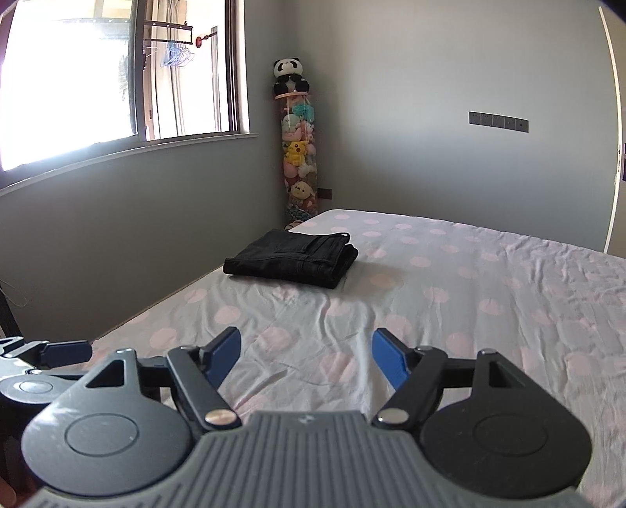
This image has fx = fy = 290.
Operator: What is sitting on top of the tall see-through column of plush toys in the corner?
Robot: A panda plush is sitting on top of the column.
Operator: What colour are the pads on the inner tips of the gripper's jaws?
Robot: Blue
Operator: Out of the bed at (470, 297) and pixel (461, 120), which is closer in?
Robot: The bed at (470, 297)
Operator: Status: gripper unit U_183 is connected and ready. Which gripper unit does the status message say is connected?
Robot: The status message says gripper unit U_183 is connected.
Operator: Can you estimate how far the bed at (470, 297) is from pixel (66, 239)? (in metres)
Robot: About 1.68 m
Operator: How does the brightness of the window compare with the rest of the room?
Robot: The window is overexposed and nearly white in places, while the room is much dimmer.
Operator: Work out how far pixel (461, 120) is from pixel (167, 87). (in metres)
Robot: About 2.07 m
